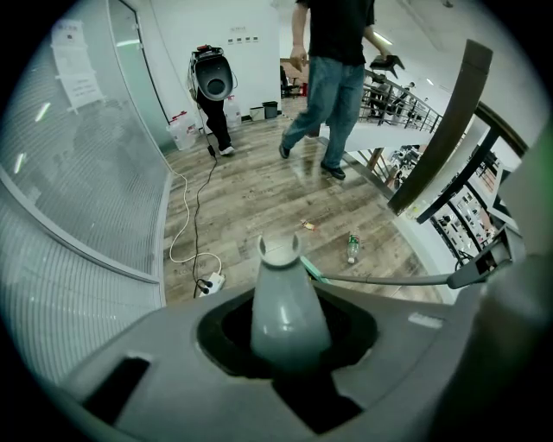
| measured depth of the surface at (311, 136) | 1.57 m |
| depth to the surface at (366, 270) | 0.67 m |
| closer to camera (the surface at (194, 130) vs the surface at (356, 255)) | The surface at (356, 255) |
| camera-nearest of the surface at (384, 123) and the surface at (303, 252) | The surface at (303, 252) |
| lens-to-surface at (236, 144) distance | 1.53 m |
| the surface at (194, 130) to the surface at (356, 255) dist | 2.74 m |
